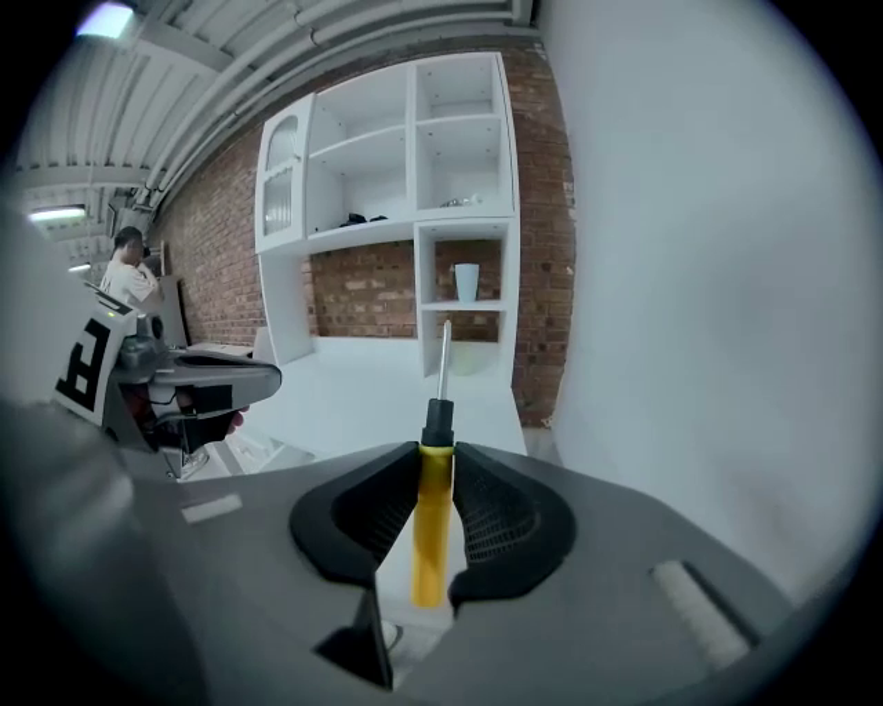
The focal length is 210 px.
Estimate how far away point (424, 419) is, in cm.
52.4
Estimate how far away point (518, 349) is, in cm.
96.2
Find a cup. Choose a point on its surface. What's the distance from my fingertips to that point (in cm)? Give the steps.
Where the fingertips would meet: at (428, 447), depth: about 10.7 cm
Cup: at (468, 281), depth: about 66.7 cm
Ahead = object depth - fingertip depth = 66.7 - 10.7 = 56.0 cm
Right of the fingertips: about 9.5 cm
Down from the fingertips: about -27.5 cm
Total distance = sqrt(ahead^2 + right^2 + down^2) = sqrt(56.0^2 + 9.5^2 + (-27.5)^2) = 63.1 cm
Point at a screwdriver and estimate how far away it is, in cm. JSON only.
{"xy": [432, 517], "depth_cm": 10.1}
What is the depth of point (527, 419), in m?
1.09
